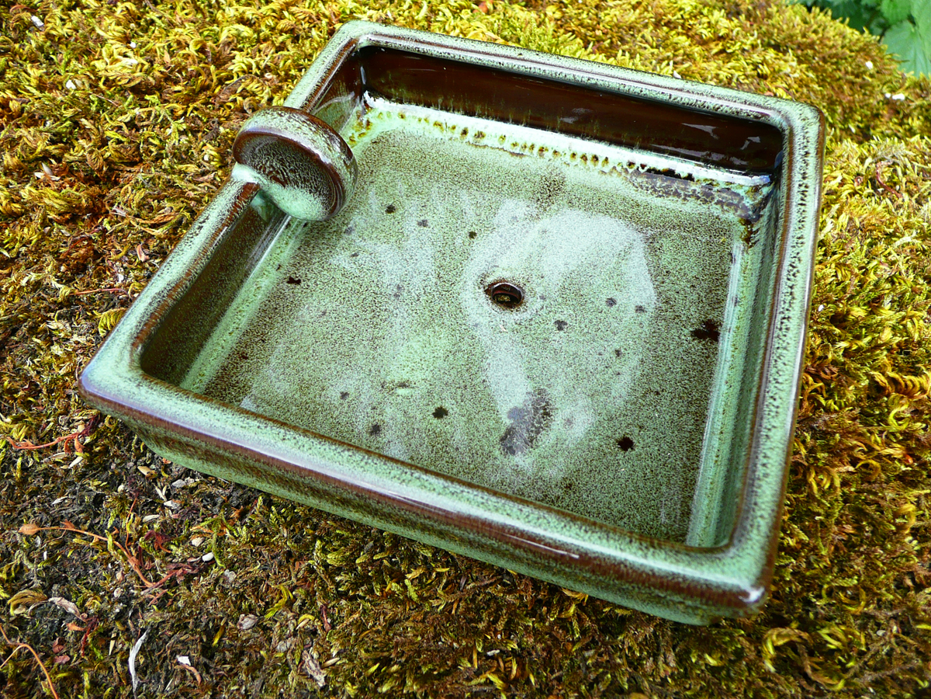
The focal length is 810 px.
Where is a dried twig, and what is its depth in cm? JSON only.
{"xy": [98, 537], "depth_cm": 22.6}
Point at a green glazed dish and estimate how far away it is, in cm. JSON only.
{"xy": [500, 313], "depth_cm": 24.5}
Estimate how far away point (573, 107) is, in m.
0.27
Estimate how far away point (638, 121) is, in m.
0.27
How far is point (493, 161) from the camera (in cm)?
27.8
